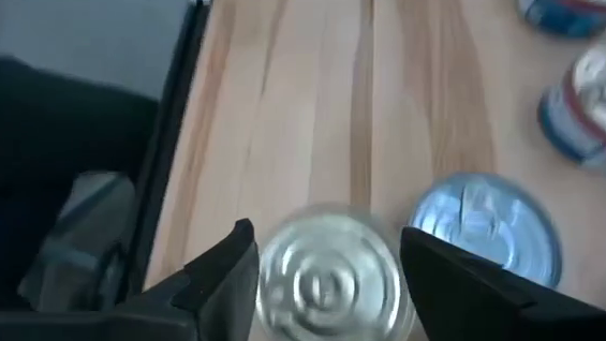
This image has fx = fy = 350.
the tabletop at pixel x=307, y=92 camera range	28 cm
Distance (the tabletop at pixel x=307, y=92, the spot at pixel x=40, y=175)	21 cm
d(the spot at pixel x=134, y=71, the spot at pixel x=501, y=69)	30 cm
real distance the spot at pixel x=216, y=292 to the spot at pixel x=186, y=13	30 cm
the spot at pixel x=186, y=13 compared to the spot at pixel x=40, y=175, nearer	the spot at pixel x=40, y=175
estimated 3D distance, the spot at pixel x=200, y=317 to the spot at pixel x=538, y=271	20 cm
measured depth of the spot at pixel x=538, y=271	19 cm
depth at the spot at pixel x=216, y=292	7 cm
